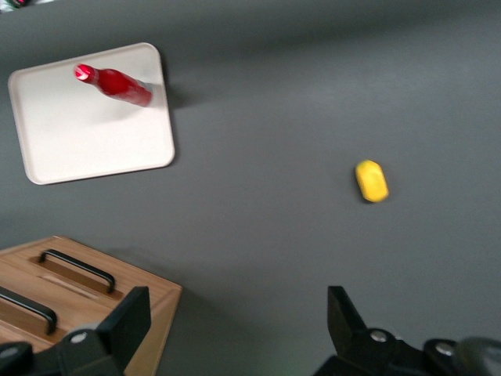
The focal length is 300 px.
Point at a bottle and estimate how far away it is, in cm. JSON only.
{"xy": [112, 82], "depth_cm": 52.1}
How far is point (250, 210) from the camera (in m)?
0.653
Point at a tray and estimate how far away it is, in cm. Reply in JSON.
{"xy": [79, 133], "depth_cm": 69.4}
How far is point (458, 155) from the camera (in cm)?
58.1
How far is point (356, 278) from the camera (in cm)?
63.4
